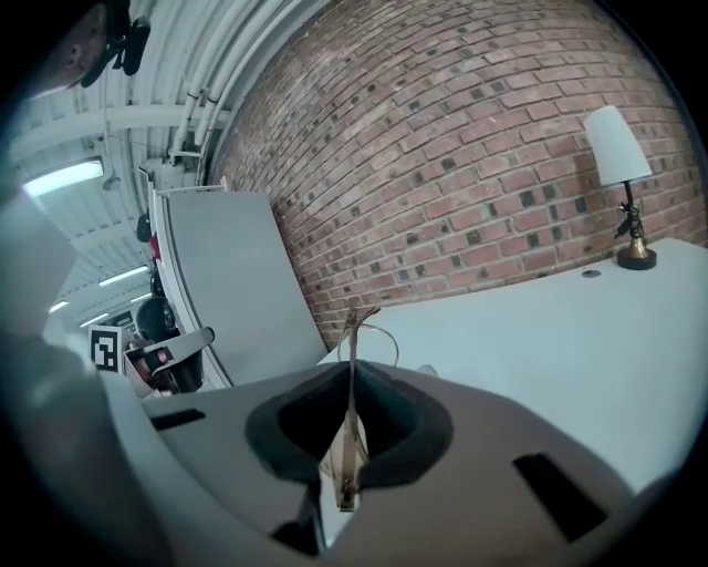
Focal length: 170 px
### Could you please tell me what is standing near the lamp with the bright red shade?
The lamp's shade is actually white rather than red, and it stands on a white tabletop beside a brick wall.

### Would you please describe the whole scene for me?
This is a wide, fisheye view of an indoor space, with a gripper holding a pair of glasses in the foreground. A white table with a lamp on it stands beside a brick wall. On the left there are ceiling lights, pipes, a grey panel and some equipment in the background.

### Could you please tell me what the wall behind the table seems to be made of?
It seems to be made of reddish bricks with pale mortar between them.

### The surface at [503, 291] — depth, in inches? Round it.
15 inches

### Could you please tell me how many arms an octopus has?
An octopus has eight arms.

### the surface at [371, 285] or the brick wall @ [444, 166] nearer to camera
the brick wall @ [444, 166]

